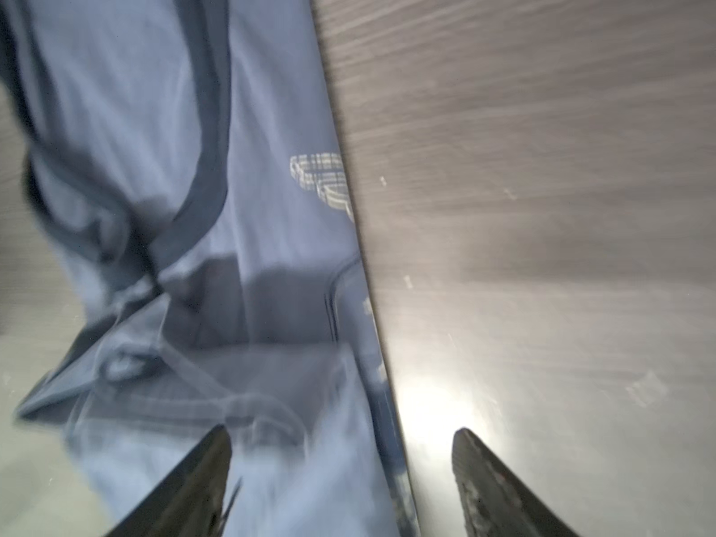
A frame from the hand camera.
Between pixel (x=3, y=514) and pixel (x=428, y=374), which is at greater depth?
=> Pixel (x=3, y=514)
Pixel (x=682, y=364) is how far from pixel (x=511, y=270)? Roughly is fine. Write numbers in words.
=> Seven centimetres
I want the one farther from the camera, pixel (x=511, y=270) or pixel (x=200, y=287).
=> Pixel (x=200, y=287)
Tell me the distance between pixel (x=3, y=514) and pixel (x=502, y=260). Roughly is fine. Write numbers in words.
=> Seventy-six centimetres
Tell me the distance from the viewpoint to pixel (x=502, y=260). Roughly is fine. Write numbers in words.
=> Thirteen centimetres
